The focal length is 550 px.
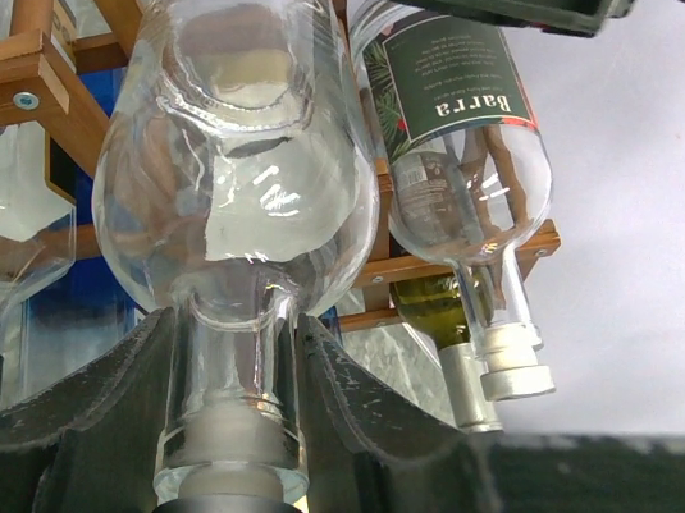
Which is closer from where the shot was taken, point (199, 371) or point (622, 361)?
point (199, 371)

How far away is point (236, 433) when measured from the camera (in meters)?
0.118

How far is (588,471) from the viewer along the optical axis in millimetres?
35

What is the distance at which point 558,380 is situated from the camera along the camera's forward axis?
2.100 ft

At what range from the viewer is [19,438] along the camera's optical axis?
62 mm

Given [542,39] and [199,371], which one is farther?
[542,39]

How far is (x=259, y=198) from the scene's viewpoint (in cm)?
14.1

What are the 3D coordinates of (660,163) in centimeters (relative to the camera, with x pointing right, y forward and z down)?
(25.9, 49.6, -7.7)

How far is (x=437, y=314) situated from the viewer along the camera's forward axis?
1.298ft

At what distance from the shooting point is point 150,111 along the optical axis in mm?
147

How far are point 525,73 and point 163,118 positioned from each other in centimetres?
42.6

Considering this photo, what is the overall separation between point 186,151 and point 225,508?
0.088 metres

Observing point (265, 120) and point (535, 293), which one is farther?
point (535, 293)

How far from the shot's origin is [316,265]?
14.7 centimetres

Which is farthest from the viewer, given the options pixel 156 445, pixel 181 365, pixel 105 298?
pixel 105 298

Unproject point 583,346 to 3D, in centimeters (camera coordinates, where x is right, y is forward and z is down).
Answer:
(24.4, 60.7, 9.2)

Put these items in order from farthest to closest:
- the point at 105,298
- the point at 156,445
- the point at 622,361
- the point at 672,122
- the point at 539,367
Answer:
the point at 622,361, the point at 672,122, the point at 105,298, the point at 539,367, the point at 156,445

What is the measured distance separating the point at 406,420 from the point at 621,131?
1.593 ft

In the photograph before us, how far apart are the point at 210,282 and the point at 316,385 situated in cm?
5.1

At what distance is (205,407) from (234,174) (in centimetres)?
5.9

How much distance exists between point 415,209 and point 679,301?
0.367 meters

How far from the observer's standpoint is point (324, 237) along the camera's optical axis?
0.486 ft

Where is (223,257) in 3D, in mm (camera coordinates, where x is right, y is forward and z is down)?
(-30, 138, 0)
